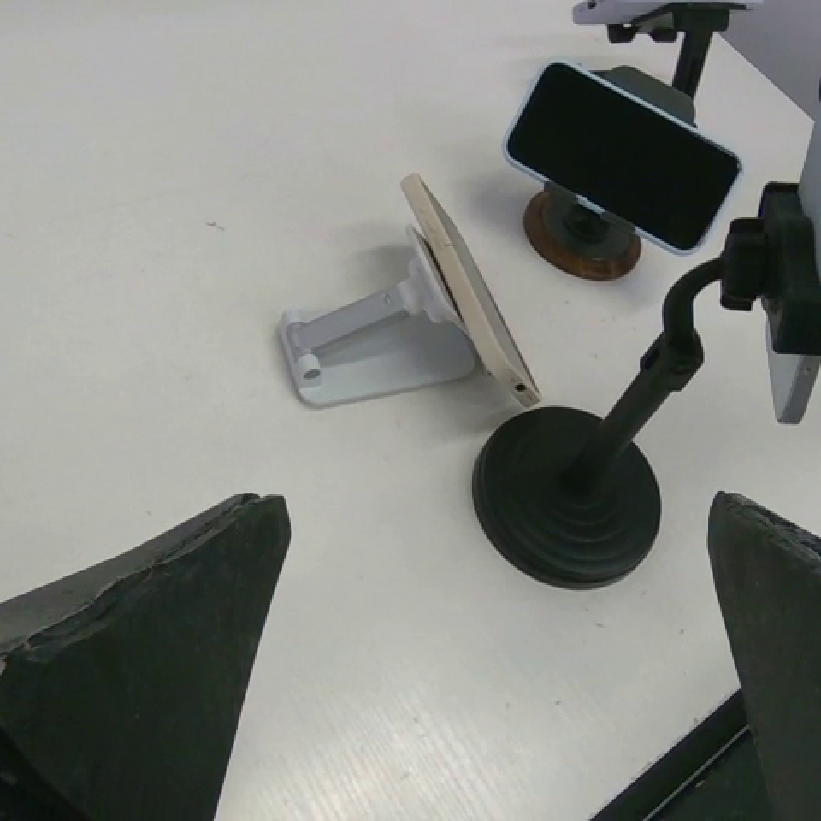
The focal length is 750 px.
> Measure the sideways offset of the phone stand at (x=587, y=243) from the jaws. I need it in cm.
7 centimeters to the right.
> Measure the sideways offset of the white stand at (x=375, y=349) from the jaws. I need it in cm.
7 centimeters to the left.
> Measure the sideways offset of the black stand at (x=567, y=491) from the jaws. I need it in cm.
4 centimeters to the right.
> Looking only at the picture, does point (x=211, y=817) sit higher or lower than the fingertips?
Lower.
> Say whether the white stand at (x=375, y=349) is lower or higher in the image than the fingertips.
Higher.
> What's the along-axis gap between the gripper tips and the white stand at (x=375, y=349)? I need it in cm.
23 centimeters.
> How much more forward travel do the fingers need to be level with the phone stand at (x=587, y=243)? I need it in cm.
37 centimeters.
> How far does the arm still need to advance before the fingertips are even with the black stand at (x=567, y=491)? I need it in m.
0.16 meters.
